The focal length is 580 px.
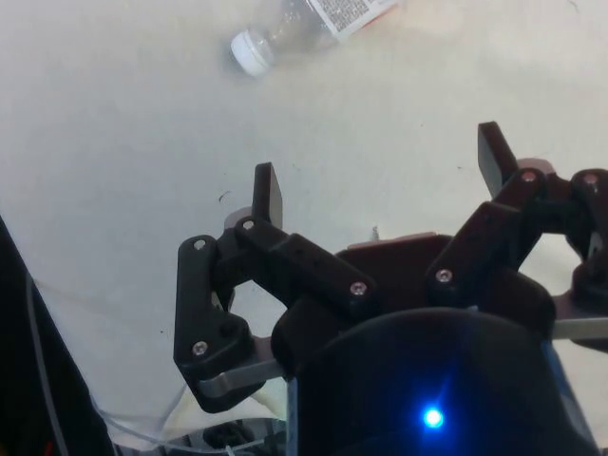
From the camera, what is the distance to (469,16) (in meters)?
0.454

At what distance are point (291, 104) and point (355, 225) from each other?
5.74 inches

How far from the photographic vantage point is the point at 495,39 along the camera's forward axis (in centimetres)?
46.5

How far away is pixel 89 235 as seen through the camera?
1.943 feet

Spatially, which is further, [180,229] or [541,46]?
[180,229]

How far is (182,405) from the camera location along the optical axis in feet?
2.459

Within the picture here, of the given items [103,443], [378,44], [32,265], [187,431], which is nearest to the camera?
[378,44]

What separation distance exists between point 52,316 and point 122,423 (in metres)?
0.212

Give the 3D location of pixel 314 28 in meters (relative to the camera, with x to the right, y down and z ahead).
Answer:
(0.007, -0.166, 0.460)

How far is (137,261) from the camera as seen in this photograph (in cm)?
61.3

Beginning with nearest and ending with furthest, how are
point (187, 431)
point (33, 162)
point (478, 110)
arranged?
point (478, 110)
point (33, 162)
point (187, 431)

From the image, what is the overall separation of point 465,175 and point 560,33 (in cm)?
14.2

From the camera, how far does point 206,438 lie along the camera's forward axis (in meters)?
0.795

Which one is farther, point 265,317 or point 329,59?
point 265,317

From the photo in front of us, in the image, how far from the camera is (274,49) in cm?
47.0

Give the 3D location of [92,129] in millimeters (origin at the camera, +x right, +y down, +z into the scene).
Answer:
(-190, -96, 517)

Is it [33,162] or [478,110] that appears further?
[33,162]

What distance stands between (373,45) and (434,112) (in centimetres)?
8.2

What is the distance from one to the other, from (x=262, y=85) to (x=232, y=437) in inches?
19.69

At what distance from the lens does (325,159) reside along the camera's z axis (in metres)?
0.534

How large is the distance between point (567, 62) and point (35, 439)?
3.394 feet

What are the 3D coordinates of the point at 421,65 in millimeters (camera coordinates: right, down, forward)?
(95, -143, 478)

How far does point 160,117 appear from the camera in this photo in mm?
509
